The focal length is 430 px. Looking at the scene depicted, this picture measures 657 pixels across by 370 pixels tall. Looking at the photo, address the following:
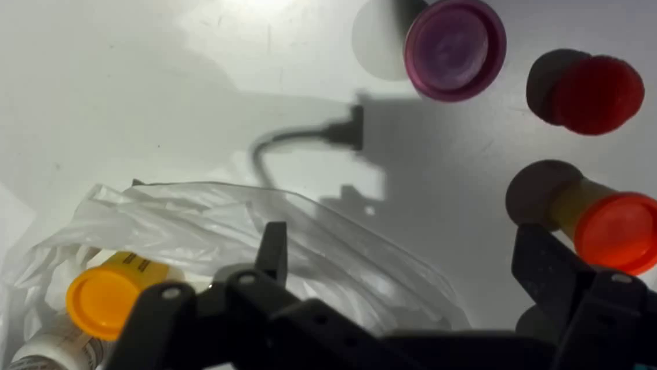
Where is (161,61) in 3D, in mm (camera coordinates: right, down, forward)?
(-109, -80, 274)

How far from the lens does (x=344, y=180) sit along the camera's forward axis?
0.971ft

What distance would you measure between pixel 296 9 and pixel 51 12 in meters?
0.16

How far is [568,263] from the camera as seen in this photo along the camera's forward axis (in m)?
0.13

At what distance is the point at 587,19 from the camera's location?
259 mm

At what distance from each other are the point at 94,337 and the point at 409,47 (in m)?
0.28

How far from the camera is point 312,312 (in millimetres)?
94

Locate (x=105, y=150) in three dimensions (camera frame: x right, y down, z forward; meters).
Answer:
(-0.155, -0.024, 0.294)

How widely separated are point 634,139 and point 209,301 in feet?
0.96

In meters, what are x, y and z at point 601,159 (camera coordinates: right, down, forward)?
(0.182, -0.017, 0.286)

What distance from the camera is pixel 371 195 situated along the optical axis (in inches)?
11.76

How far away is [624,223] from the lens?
0.25 metres

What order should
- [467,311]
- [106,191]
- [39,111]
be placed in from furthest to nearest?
1. [467,311]
2. [39,111]
3. [106,191]

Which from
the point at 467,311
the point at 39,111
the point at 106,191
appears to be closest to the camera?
the point at 106,191

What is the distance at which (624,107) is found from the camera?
0.23m

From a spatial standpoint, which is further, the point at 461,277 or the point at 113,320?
the point at 461,277

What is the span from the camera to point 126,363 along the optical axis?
85 millimetres

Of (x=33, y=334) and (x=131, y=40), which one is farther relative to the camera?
(x=33, y=334)

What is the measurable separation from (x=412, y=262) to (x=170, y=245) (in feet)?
0.54

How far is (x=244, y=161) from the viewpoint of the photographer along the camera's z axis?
0.29 metres

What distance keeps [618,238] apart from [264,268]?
22.5 cm

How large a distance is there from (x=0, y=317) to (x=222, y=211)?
171 millimetres

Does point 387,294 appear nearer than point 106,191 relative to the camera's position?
No
